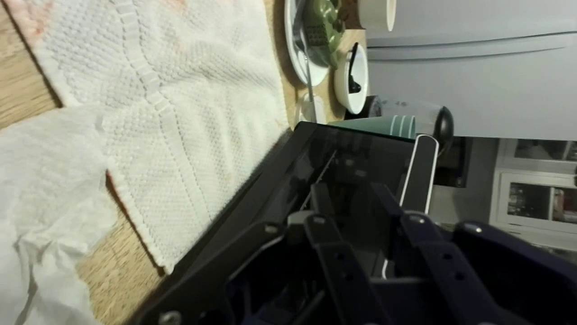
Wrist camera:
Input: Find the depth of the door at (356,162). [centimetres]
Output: Estimated at 39.7 cm.
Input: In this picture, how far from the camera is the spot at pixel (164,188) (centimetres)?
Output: I'd estimate 28.5 cm.
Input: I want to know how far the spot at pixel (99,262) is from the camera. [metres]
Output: I'd estimate 0.241 m.
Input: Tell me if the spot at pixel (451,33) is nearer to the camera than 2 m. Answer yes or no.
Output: Yes
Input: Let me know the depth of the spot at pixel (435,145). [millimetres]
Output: Around 380 mm.
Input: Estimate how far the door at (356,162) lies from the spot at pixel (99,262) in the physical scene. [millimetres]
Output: Roughly 278 mm.
